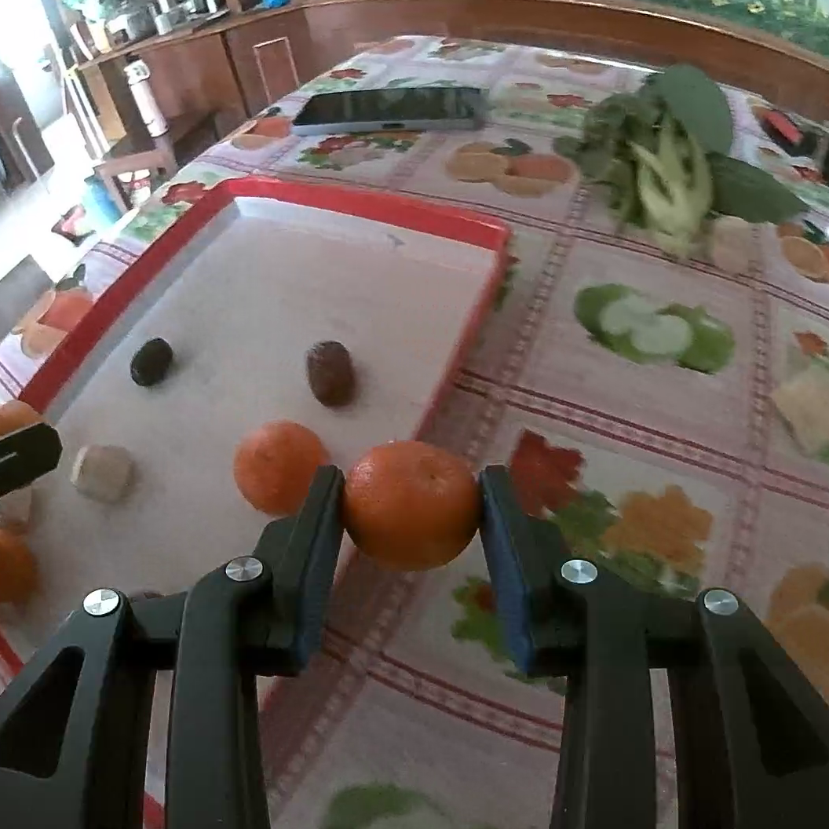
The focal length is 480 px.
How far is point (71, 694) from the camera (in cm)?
4.7
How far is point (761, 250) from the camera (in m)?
0.240
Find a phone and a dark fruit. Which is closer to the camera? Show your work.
Phone: pixel (410, 105), depth ≈ 38.0 cm
Dark fruit: pixel (328, 364), depth ≈ 20.3 cm
Compare the depths: 20.3 < 38.0
Closer: dark fruit
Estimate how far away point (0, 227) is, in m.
2.186
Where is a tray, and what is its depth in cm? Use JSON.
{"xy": [267, 268], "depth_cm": 27.3}
